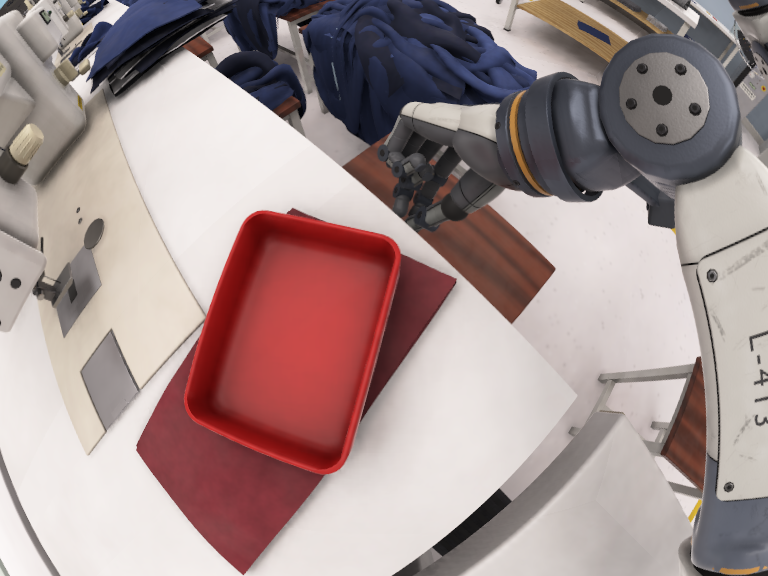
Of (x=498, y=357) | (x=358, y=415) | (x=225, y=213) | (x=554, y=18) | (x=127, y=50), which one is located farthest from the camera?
(x=554, y=18)

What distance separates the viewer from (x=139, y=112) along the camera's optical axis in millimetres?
249

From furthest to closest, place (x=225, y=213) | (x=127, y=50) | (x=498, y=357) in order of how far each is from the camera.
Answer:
1. (x=127, y=50)
2. (x=225, y=213)
3. (x=498, y=357)

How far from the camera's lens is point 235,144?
22.1cm

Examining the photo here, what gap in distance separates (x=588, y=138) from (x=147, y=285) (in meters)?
0.275

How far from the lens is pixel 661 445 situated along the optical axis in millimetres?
432

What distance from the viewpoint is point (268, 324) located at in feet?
0.558

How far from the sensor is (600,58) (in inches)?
55.75

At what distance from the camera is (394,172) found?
221 millimetres

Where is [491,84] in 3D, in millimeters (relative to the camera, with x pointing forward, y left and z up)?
(595, -250, 474)

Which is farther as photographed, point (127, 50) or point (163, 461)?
point (127, 50)

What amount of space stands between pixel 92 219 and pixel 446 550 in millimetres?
969

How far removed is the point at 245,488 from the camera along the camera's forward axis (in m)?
0.146

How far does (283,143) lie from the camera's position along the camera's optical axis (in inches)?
8.61

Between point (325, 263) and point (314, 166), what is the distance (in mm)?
81

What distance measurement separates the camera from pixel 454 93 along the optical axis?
23.96 inches

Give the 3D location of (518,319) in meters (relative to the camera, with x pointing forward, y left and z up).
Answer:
(0.939, -0.431, -0.101)

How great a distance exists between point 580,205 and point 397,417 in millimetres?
1252

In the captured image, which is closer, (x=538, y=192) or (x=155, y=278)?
(x=538, y=192)

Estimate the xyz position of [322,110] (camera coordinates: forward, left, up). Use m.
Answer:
(1.177, 0.263, 0.758)

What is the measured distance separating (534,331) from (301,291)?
0.932 metres

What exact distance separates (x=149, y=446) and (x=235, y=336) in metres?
0.107

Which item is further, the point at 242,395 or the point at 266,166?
the point at 266,166
